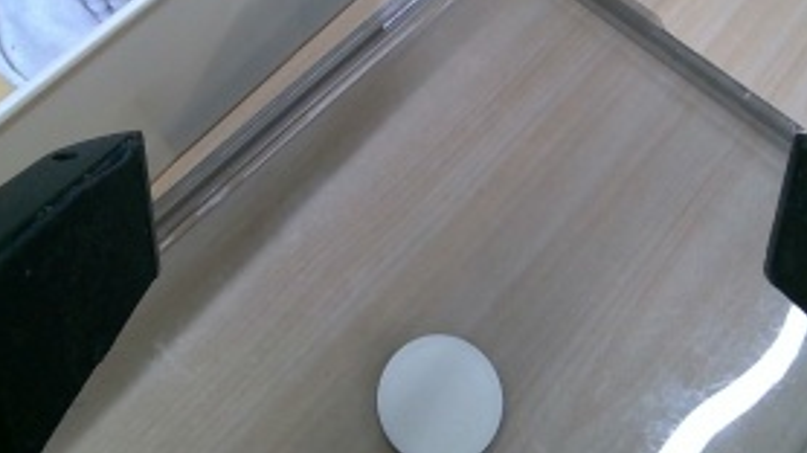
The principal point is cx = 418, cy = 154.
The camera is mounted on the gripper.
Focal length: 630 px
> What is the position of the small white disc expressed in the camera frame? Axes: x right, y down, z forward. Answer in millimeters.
[7, 67, 178]
